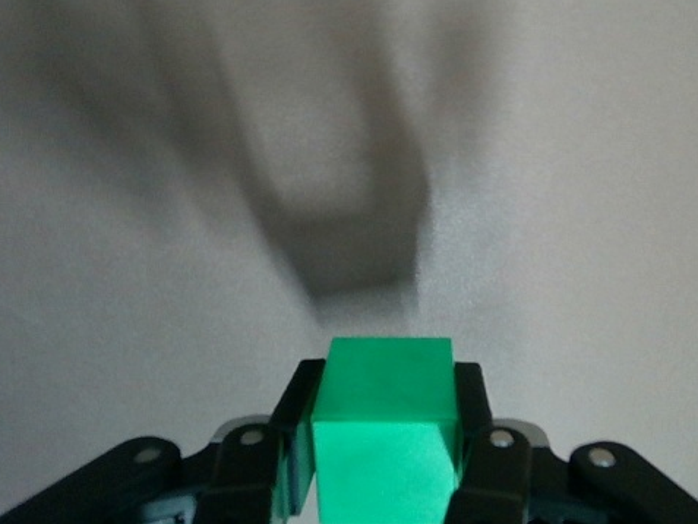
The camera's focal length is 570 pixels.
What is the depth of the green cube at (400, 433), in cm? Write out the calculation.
Actual size ≈ 3.3 cm
Opposite edges: (313, 433), (458, 433)
Size in the image = 458 - 313 = 145 px
Distance from the camera = focal length * actual size / size in the image = 570 * 3.3 / 145 = 13.0 cm
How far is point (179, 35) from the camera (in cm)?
13.7
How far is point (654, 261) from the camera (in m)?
0.194
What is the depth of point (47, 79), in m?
0.139
